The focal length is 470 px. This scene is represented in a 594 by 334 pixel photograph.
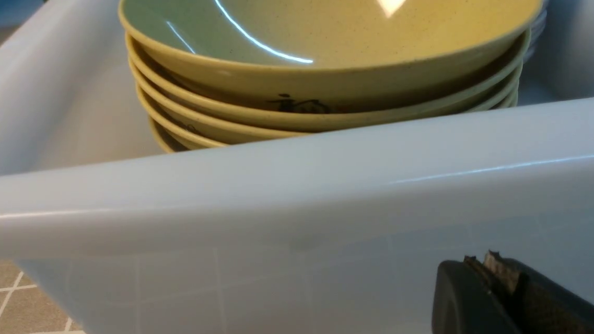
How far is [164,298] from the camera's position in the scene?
192 millimetres

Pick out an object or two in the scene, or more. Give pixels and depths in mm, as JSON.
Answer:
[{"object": "top glossy olive-yellow shallow bowl", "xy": [328, 86], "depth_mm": 185}, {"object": "large white plastic box", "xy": [296, 191], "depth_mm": 127}]

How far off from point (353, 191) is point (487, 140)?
0.136ft

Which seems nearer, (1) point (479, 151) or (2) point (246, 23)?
(1) point (479, 151)

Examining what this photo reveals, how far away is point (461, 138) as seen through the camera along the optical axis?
0.135 m

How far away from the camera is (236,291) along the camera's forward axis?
19.0 cm

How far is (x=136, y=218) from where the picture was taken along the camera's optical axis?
128mm

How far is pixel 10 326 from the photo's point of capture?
0.281 meters

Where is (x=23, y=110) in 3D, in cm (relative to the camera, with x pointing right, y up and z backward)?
(-11.9, 2.5, -20.8)

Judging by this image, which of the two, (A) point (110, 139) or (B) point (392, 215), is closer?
(B) point (392, 215)

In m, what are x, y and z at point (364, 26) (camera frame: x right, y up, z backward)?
(0.047, 0.099, -0.335)

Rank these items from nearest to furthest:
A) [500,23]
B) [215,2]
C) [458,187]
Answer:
[458,187] < [500,23] < [215,2]

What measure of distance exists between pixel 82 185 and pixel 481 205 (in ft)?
0.368

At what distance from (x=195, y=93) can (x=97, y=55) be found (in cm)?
11.5

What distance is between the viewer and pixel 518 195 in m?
0.127

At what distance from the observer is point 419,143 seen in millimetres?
135

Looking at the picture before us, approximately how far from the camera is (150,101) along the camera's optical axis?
242 millimetres

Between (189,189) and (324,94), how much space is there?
79 millimetres
